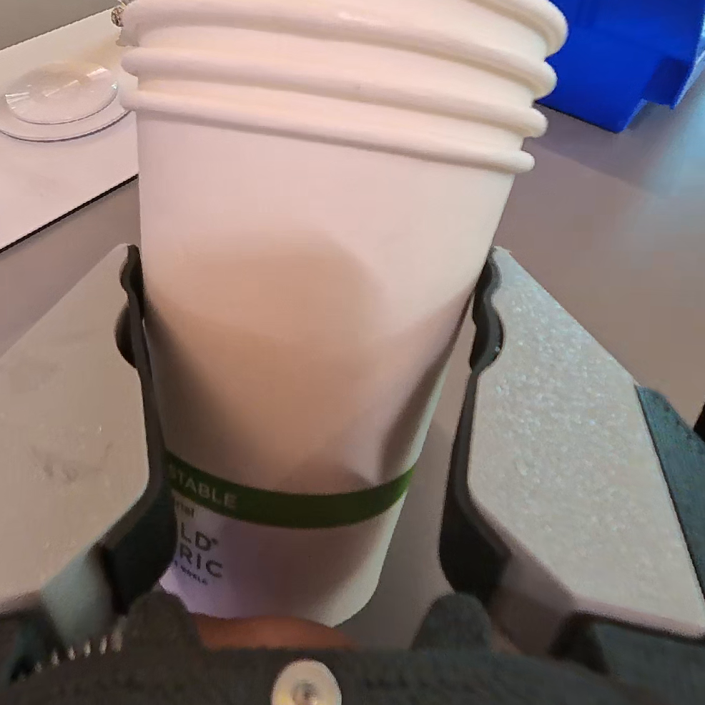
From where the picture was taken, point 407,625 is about 17.8 centimeters away.
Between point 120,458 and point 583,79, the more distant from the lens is point 583,79.
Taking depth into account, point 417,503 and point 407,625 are 3.6 centimeters apart.
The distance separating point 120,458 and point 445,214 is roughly 6.4 centimeters.
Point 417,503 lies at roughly 19.9 centimeters from the camera.
